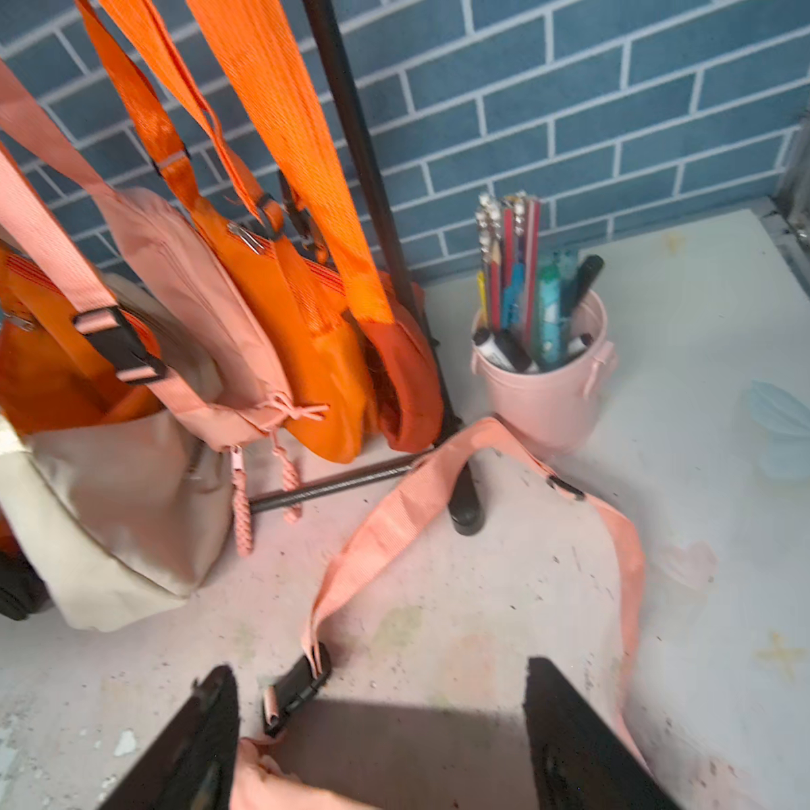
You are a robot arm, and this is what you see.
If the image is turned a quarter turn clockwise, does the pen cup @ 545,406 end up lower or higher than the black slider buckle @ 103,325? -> lower
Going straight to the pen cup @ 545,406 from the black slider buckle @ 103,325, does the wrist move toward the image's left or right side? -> right
